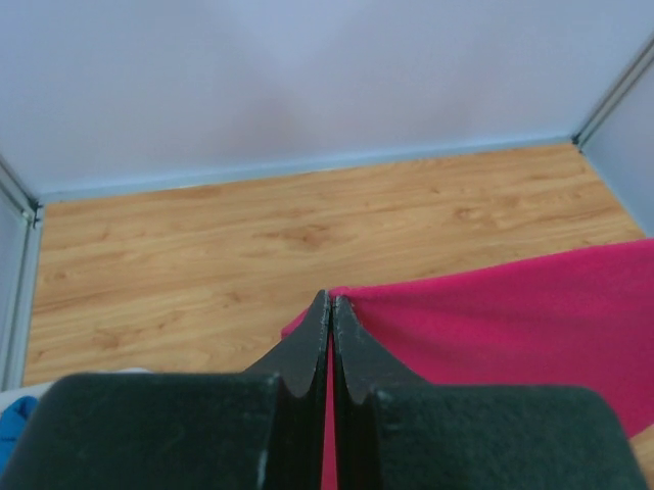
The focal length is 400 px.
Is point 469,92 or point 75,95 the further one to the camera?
point 469,92

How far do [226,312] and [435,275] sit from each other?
13.90 inches

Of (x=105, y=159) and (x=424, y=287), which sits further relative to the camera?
(x=105, y=159)

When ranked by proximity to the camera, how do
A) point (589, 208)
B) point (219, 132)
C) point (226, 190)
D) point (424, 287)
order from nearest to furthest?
1. point (424, 287)
2. point (219, 132)
3. point (226, 190)
4. point (589, 208)

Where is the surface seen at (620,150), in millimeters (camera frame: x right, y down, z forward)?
(645, -219, 886)

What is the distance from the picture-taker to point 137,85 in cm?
57.3

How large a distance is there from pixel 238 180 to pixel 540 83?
24.69 inches

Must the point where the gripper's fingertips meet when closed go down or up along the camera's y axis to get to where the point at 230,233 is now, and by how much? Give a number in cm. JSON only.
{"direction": "up", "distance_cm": 4.6}

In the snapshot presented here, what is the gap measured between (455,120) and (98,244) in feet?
2.306

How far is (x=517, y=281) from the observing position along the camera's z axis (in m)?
0.181

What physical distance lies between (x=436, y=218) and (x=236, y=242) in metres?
0.372

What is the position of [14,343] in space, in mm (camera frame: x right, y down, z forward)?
(-448, 134, 553)

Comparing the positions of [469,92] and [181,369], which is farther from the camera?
[469,92]

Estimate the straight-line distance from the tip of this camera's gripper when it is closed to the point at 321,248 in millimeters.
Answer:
542

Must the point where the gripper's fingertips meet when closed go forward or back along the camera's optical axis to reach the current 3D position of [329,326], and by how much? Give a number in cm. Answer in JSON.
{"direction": "back", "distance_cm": 3.7}

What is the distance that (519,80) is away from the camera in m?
0.769

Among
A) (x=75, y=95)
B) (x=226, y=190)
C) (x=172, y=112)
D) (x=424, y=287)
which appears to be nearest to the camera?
(x=424, y=287)

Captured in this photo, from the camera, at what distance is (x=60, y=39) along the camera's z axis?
497mm

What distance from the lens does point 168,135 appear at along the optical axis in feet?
2.153

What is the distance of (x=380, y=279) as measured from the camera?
26.47 inches

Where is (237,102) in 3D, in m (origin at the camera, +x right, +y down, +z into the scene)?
(-0.156, -0.235, 0.642)

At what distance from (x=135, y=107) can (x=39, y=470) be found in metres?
0.677

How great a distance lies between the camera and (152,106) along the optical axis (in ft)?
1.991

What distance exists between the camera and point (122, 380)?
33 mm

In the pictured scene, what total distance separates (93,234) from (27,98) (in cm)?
21.6

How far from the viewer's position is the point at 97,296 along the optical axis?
59.7 centimetres

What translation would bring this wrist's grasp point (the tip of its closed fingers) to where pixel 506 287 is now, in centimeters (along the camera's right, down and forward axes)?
(8.0, -0.2, 3.3)
